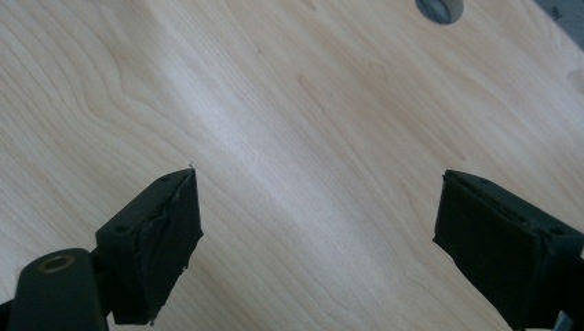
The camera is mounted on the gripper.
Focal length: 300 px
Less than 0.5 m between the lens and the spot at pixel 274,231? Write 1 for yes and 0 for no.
1

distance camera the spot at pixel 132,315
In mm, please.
Close to 66 mm.

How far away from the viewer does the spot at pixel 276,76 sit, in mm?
It's roughly 232 mm from the lens.

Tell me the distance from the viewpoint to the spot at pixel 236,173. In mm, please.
Estimated at 212 mm.

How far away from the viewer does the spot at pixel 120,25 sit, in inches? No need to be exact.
9 in or so.

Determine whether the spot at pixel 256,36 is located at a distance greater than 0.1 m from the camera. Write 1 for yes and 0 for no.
1

